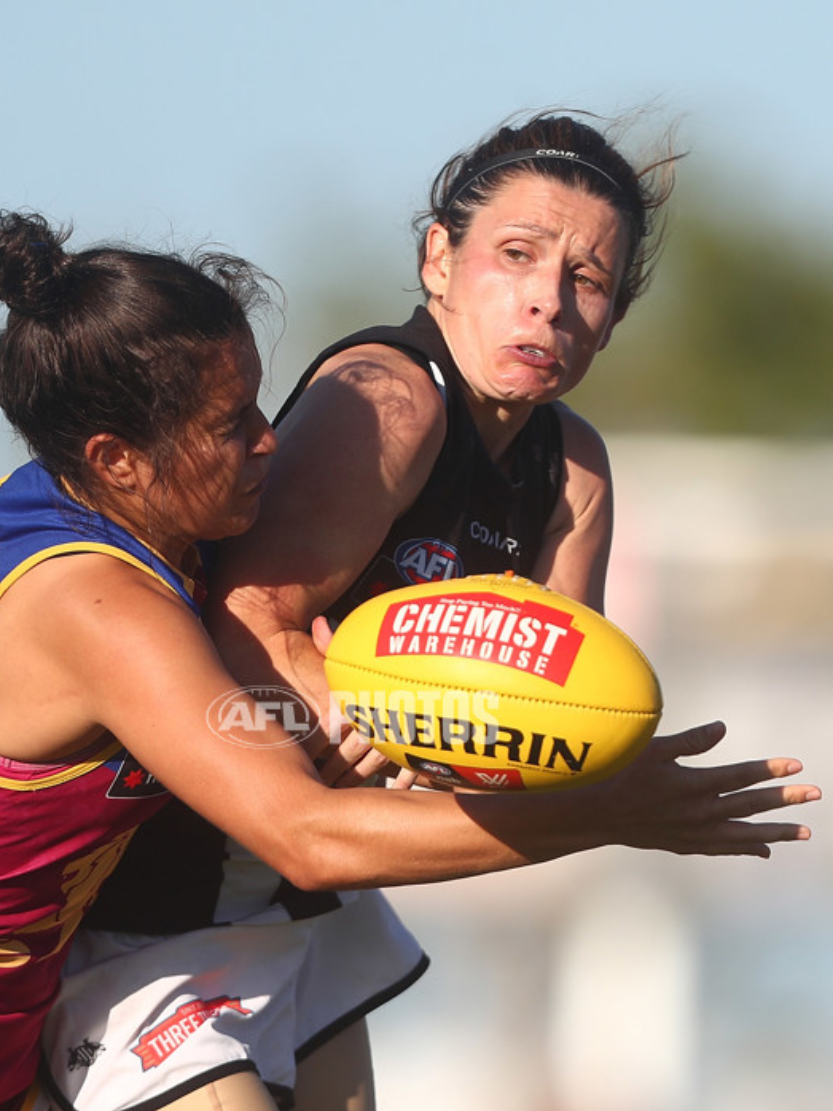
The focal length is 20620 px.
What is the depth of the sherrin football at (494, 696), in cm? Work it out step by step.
Endpoints: (328, 682), (660, 684)
Physical span ≈ 23.6 cm
Apparent span = √((660 − 328)² + (684 − 682)²) = 332 px
Distance from the camera = focal length × physical span ÷ apparent span = 20620 × 23.6 ÷ 332 = 1465.8 cm
